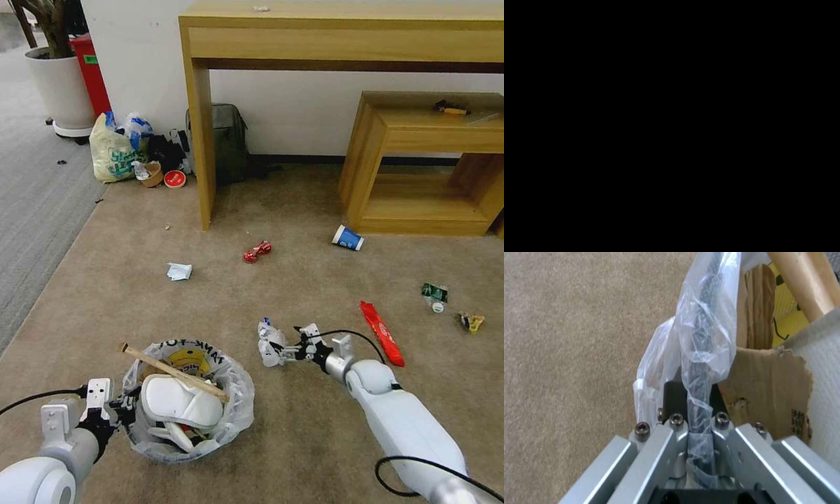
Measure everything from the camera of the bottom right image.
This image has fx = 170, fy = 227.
Input: Tell me which of the spot at [609, 338] and the spot at [556, 473] sits nearer to the lens.
Output: The spot at [556, 473].
Input: Okay, the spot at [561, 431] versus the spot at [617, 367]: which one's closer to the camera?
Output: The spot at [561, 431].
Input: Please verify whether the lens is less than 6 inches from the spot at [520, 286].
Output: No.
Input: What's the straight distance from the spot at [523, 325] over to the spot at [561, 431]?
Output: 8.0 inches.
Input: the depth at the spot at [523, 325]?
Output: 14.4 inches.
Input: Is the spot at [595, 413] less than 21 inches from the camera?
Output: Yes.
